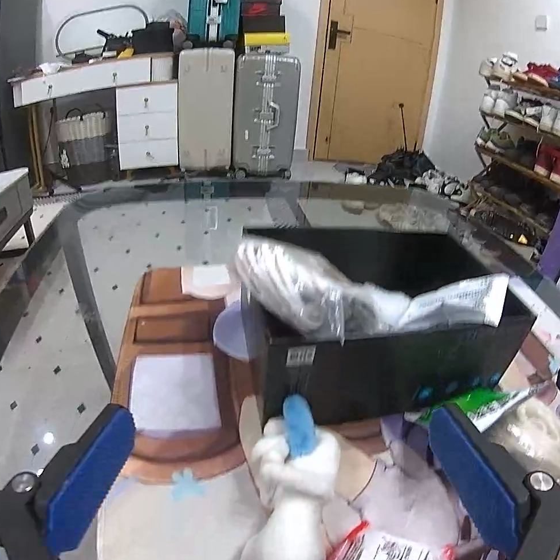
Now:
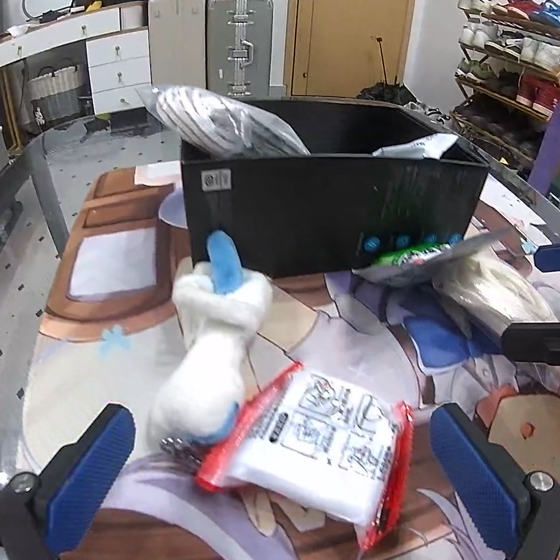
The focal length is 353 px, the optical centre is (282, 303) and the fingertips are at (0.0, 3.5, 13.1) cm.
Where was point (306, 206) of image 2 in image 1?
[376, 370]
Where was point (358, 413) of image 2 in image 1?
out of view
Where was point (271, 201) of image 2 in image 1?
[347, 369]
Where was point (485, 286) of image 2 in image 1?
[520, 428]
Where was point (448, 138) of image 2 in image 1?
[499, 282]
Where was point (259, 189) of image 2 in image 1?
[335, 358]
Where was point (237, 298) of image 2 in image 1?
[317, 469]
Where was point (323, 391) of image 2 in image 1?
[391, 551]
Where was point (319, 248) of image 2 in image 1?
[379, 400]
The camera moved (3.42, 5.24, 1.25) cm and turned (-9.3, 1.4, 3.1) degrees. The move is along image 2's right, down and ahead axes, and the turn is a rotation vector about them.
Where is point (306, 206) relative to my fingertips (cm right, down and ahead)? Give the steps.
Same point in image 1: (376, 370)
Lens distortion: small
With the camera's turn undone = (376, 370) rotated by (9.3, -1.4, -3.1) degrees = (367, 307)
Parallax in y = 307 - 206 = 101 px
Pixels from centre = 307 - 303 = 4 px
Depth = (focal length · move down - pixels from centre · move ahead) / parallax = (353 · 5.24 - 4 · 1.25) / 101 = (1849.72 - 5) / 101 = 1844.72 / 101 = 18.3 cm
Right of the camera = (x - centre x) · depth / focal length = (306 - 282) · 18.3 / 353 = 1.2 cm
Down from the camera = (y - centre y) · depth / focal length = (206 - 303) · 18.3 / 353 = -5.0 cm
From the fingertips = (right, down, depth) - fingertips = (1.2, -5.0, 18.3) - (0.0, 3.5, 13.1) = (1.2, -8.5, 5.2) cm
If I closed now, would that point be between the fingertips? no
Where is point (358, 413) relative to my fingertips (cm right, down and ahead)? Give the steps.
Same point in image 1: out of view, so can't triangulate
Depth by eye ≈ 12.0 cm
Right of the camera ≈ 2.7 cm
Down from the camera ≈ 3.9 cm
From the fingertips = (right, down, depth) - fingertips = (2.7, 3.9, 12.0) - (0.0, 3.5, 13.1) = (2.7, 0.4, -1.1) cm
If I closed now, would that point be between the fingertips? maybe
